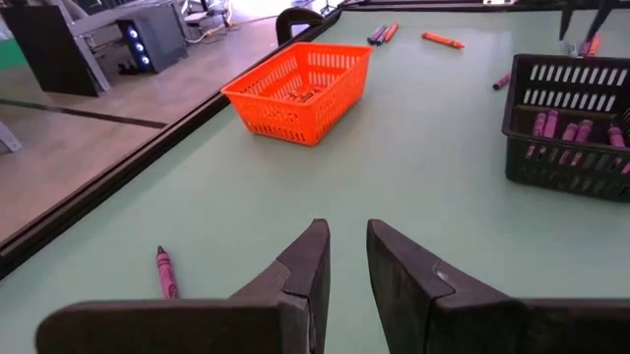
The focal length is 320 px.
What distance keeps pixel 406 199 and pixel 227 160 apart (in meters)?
0.196

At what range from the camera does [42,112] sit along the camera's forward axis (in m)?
2.382

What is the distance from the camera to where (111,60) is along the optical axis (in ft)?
9.630

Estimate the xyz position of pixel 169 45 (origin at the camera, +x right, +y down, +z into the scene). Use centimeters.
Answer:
(-129.6, -116.6, 276.4)

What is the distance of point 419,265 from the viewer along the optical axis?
0.233 ft

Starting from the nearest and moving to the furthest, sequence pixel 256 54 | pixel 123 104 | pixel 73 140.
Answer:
pixel 73 140
pixel 123 104
pixel 256 54

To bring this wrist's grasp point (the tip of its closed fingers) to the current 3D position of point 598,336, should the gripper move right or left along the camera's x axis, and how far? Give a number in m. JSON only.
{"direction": "right", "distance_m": 0.022}

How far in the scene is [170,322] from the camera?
0.036 m

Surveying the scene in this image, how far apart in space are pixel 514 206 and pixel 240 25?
383.6cm

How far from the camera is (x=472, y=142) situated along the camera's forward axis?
0.328 m

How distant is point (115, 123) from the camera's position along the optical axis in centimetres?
209.9

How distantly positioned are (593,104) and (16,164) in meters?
2.555

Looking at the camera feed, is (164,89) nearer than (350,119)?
No

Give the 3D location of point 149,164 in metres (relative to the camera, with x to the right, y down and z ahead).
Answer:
(-0.196, -0.017, 0.367)

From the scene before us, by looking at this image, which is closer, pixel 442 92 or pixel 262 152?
pixel 262 152

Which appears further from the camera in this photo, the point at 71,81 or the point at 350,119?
the point at 71,81

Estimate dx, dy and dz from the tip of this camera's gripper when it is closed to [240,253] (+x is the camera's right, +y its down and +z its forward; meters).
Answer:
(-0.072, 0.040, 0.145)

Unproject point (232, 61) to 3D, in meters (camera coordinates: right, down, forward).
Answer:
(-0.725, -1.001, 2.702)

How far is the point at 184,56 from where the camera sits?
2950mm

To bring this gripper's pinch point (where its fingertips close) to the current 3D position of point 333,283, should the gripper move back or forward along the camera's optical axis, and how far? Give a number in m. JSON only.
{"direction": "forward", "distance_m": 0.114}

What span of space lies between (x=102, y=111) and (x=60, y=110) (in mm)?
421

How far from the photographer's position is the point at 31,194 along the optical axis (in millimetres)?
1601

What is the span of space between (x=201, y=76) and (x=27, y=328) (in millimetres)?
2601

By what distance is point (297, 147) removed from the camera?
0.359 metres

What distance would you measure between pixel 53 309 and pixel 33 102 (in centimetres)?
322.3

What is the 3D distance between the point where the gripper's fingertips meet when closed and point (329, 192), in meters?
0.187

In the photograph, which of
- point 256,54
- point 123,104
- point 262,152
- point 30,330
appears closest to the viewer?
point 30,330
